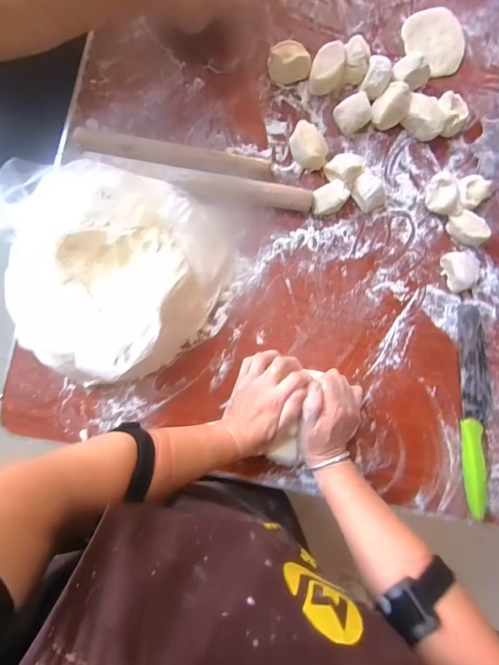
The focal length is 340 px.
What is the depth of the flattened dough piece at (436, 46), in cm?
46.9
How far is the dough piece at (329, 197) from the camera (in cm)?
43.8
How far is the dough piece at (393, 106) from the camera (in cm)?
44.7
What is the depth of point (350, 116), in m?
0.430
